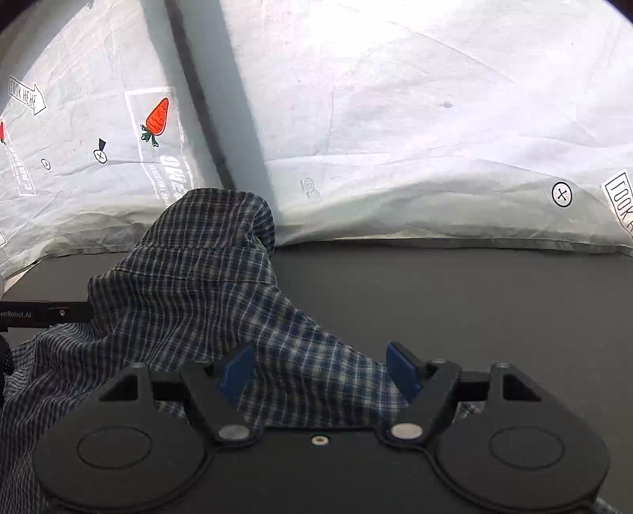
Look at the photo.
Q1. From the camera, how far is pixel (x=311, y=40)? Answer in a sentence.
A1. Pixel (x=311, y=40) has a depth from the camera of 17.7 cm.

Q2. closer one? pixel (x=292, y=417) / pixel (x=300, y=178)
Answer in a sentence.
A2. Comparing pixel (x=292, y=417) and pixel (x=300, y=178), the smaller distance from the camera belongs to pixel (x=292, y=417).

Q3. From where this photo was taken, how far away is pixel (x=526, y=365)? Answer in a sentence.
A3. Pixel (x=526, y=365) has a depth from the camera of 18.2 cm.

Q4. Given pixel (x=557, y=183) and pixel (x=156, y=169), return the one closer to the camera. Answer in a sentence.
A4. Looking at pixel (x=557, y=183) and pixel (x=156, y=169), the camera sits closer to pixel (x=557, y=183).

Q5. Using depth, how far is pixel (x=526, y=365) from pixel (x=311, y=40)? Answer in a sentence.
A5. The straight-line distance between pixel (x=526, y=365) and pixel (x=311, y=40) is 30.3 cm.

Q6. the depth at pixel (x=436, y=224)? Answer in a sentence.
A6. In this image, the depth of pixel (x=436, y=224) is roughly 28.5 cm.

Q7. If you stretched a string from pixel (x=300, y=178) straight to pixel (x=557, y=183), how long would it be? Answer in a sentence.
A7. The direct distance between pixel (x=300, y=178) and pixel (x=557, y=183) works out to 27.3 cm.

